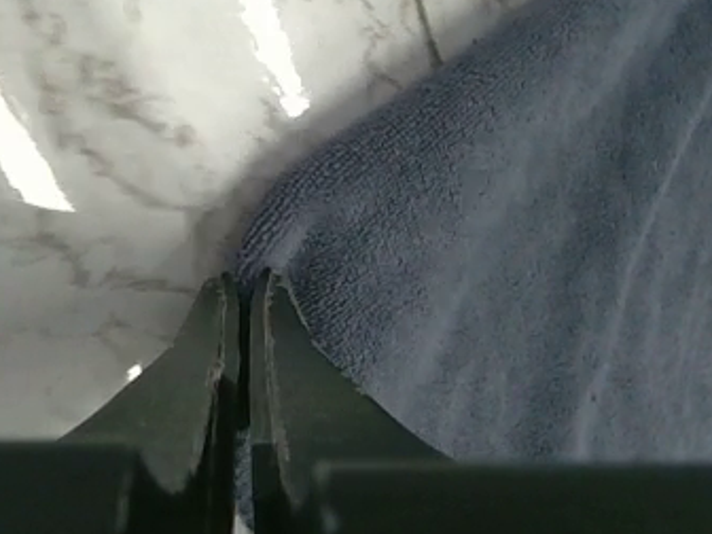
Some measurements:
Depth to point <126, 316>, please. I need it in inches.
approx. 5.5 inches
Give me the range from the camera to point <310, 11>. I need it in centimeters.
approx. 15.1 centimeters
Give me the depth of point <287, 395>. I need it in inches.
approx. 3.5 inches
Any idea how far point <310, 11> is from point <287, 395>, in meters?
approx. 0.086 meters
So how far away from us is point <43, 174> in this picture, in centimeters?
approx. 12.3 centimeters
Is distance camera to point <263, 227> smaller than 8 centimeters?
no
